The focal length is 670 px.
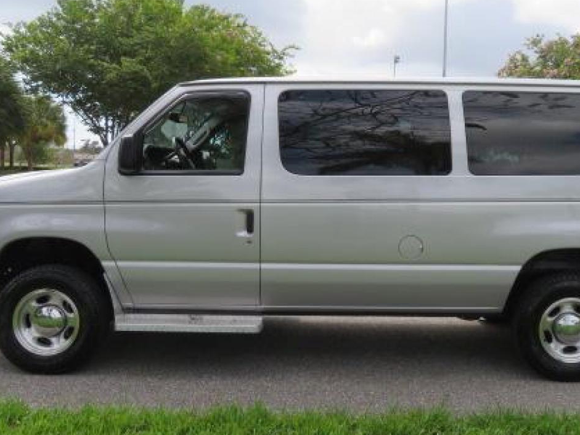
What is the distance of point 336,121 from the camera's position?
472 centimetres

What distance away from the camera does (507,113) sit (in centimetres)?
463

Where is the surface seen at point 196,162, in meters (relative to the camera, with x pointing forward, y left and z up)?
(4.82, 0.67, 0.40)

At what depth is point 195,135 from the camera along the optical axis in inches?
191

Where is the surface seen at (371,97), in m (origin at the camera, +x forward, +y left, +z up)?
(4.71, -0.58, 0.86)

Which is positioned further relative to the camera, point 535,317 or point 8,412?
point 535,317

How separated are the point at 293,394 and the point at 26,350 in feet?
6.44

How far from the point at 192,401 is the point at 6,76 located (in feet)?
62.7

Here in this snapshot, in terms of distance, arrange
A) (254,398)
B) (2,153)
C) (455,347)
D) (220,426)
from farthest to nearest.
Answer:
1. (2,153)
2. (455,347)
3. (254,398)
4. (220,426)

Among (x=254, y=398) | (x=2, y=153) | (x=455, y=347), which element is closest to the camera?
(x=254, y=398)

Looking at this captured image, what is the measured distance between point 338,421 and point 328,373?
1.26 m

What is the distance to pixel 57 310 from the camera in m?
4.97

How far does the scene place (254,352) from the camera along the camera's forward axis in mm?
5524

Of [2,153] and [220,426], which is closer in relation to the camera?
[220,426]

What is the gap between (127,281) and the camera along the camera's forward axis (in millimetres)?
4842

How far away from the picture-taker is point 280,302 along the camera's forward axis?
481 cm

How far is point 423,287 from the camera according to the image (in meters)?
4.63

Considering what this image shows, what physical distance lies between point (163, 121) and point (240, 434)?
91.0 inches

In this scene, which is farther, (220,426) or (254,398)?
(254,398)

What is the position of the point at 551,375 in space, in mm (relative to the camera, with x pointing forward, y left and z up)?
(4705, -1881, -1139)

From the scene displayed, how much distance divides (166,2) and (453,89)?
63.8ft

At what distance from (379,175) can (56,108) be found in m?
54.8

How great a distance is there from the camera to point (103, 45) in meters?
21.9
